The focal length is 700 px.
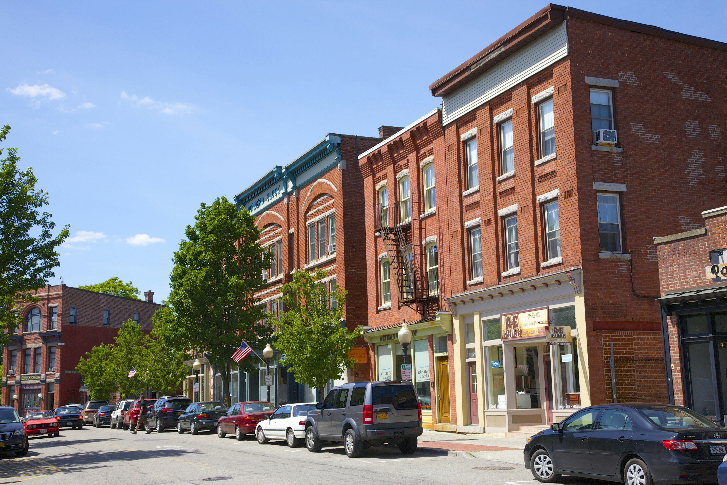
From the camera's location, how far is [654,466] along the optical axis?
10.6 meters

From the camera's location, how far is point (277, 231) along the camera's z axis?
137ft

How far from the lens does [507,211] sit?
23172 mm

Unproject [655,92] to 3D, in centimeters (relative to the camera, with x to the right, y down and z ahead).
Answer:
(908, -467, 2175)

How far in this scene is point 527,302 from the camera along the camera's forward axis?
22.2m

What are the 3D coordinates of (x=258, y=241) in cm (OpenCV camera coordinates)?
(-669, -7, 4478)

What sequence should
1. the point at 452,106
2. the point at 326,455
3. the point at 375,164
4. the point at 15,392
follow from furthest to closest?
the point at 15,392 → the point at 375,164 → the point at 452,106 → the point at 326,455

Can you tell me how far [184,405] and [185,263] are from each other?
7.50m

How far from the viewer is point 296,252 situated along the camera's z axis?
39.1 metres

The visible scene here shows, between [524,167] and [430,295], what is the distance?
7320 mm

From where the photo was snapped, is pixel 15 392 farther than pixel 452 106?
Yes

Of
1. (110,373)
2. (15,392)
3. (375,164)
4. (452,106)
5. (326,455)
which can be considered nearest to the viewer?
(326,455)

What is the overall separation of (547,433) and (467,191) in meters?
13.6

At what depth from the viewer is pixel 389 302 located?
3058 cm

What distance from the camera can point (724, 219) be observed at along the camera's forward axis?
1622cm

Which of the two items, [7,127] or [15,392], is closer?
[7,127]

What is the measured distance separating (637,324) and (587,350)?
201 cm

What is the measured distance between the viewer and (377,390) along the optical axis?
59.5ft

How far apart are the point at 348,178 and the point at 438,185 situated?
801 centimetres

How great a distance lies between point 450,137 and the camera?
87.0ft

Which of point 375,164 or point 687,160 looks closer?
point 687,160

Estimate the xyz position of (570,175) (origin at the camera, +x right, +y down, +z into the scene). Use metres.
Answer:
(6.07, -1.97, 20.53)

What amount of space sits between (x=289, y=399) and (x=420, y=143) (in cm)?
1722
